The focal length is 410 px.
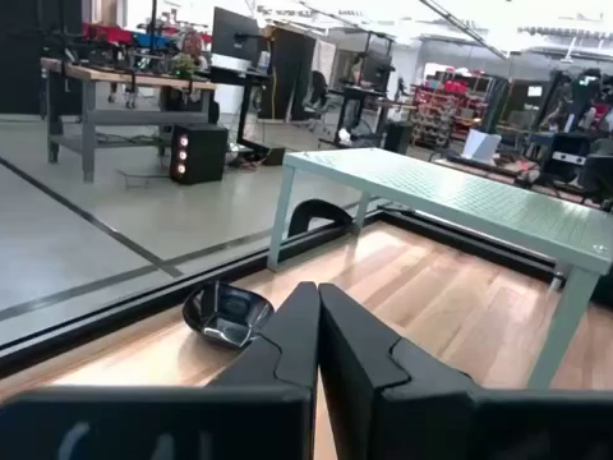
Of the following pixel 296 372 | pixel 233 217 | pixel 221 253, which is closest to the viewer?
pixel 296 372

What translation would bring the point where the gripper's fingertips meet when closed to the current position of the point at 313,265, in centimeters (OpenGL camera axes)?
(0.5, -2.9, -46.6)

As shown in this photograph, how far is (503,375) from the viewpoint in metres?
0.422

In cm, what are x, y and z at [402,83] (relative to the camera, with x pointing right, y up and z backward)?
(116.1, 177.2, -508.5)

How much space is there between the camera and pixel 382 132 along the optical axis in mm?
5433

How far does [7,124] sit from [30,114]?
10.74 inches

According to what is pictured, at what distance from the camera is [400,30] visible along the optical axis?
4948 millimetres

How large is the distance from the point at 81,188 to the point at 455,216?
3400 mm

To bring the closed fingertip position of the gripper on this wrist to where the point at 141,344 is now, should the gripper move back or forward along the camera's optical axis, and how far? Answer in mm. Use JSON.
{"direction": "forward", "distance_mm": 246}

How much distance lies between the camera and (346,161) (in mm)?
509

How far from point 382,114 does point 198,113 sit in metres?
2.348

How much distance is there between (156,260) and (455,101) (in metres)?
4.046

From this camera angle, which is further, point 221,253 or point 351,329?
point 221,253

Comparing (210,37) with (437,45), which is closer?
(210,37)

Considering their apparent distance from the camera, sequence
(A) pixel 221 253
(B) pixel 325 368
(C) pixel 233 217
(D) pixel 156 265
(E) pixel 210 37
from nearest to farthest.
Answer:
(B) pixel 325 368 → (D) pixel 156 265 → (A) pixel 221 253 → (C) pixel 233 217 → (E) pixel 210 37

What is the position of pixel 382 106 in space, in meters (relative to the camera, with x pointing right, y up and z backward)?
(0.922, 1.508, -5.126)

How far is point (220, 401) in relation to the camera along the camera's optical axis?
0.111 ft

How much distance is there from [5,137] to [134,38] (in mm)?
1846

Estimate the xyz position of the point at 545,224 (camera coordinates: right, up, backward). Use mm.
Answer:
(223, 5, -397)

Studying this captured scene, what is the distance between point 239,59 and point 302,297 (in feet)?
15.807

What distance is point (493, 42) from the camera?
15.640 feet

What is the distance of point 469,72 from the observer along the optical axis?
16.016ft

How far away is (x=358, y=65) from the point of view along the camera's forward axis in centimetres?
491.5

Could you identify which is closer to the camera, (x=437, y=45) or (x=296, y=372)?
(x=296, y=372)

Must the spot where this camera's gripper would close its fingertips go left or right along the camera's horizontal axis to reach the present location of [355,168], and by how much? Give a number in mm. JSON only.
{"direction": "right", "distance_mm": 51}

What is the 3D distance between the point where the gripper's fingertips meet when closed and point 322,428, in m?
0.239

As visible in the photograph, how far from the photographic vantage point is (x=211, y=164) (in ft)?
12.912
